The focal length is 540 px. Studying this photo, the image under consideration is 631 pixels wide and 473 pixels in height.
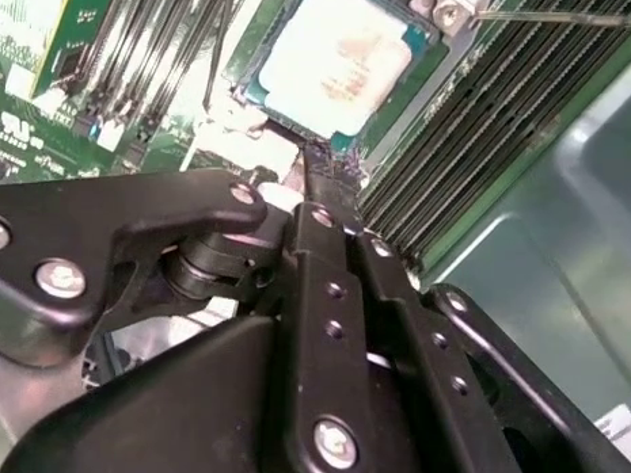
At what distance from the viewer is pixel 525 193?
0.219 meters

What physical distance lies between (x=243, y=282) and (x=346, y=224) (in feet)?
0.108

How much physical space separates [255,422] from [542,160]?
0.609ft

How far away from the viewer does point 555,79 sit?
0.200 metres

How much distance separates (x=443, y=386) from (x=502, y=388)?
0.030m

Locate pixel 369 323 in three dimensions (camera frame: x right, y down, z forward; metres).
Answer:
(0.011, 0.017, 0.109)

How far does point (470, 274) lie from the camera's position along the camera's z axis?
22.7cm

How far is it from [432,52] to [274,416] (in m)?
0.160

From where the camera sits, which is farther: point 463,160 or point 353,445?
point 463,160

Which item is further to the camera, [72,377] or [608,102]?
[608,102]

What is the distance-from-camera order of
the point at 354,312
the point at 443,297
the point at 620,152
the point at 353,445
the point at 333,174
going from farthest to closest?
the point at 620,152 > the point at 333,174 > the point at 443,297 > the point at 354,312 > the point at 353,445

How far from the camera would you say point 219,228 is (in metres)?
0.106

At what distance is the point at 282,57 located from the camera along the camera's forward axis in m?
0.185

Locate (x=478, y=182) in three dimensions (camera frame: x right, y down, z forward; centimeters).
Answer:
(6.5, -2.2, 22.1)

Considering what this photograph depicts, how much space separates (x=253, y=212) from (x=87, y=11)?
103mm

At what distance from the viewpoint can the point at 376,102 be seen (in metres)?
0.195

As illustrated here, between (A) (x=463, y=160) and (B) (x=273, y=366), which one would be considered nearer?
(B) (x=273, y=366)

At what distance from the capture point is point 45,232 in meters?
0.073

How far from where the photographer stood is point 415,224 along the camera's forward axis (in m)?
0.232

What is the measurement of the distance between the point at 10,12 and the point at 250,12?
0.086 metres

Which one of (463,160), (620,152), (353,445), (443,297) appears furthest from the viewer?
(463,160)

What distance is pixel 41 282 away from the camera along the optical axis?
0.215 feet

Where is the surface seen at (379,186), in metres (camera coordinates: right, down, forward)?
(0.026, -0.021, 0.222)
